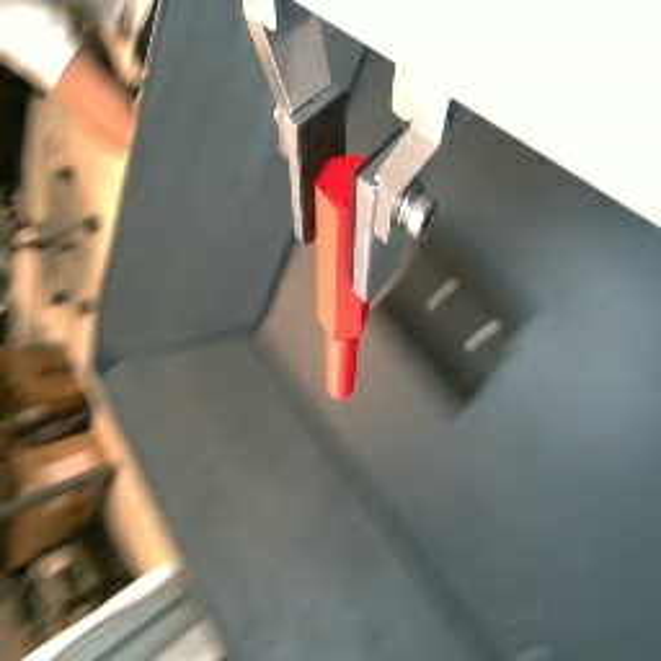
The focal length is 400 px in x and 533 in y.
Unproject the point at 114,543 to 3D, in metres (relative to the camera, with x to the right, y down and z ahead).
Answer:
(-1.262, 0.972, 2.419)

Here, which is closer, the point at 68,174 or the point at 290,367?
the point at 290,367

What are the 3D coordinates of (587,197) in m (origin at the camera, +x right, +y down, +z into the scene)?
(0.223, -0.084, 0.337)

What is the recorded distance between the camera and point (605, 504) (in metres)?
0.345

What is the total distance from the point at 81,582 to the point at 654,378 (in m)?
2.763

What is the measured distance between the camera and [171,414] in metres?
0.542

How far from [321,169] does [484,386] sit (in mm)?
316

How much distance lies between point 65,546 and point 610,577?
2.852 metres

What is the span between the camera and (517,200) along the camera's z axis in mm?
369

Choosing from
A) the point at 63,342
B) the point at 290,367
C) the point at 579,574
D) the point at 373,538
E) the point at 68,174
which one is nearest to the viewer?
the point at 579,574

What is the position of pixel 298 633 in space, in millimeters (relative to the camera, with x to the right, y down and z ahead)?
(-27, 246, 432)

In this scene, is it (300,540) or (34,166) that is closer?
(300,540)

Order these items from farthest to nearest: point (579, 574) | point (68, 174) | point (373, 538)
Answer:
point (68, 174)
point (373, 538)
point (579, 574)

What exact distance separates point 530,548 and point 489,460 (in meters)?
0.070

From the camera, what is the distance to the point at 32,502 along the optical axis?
1.968m

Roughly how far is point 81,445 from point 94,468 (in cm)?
18.6

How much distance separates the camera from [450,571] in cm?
43.3

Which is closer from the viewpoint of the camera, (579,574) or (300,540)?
(579,574)

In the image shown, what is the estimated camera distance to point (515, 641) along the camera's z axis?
1.304 feet

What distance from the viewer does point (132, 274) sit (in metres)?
0.533

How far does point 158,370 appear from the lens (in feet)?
1.872

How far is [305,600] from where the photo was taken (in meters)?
0.443

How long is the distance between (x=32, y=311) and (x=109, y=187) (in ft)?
4.492
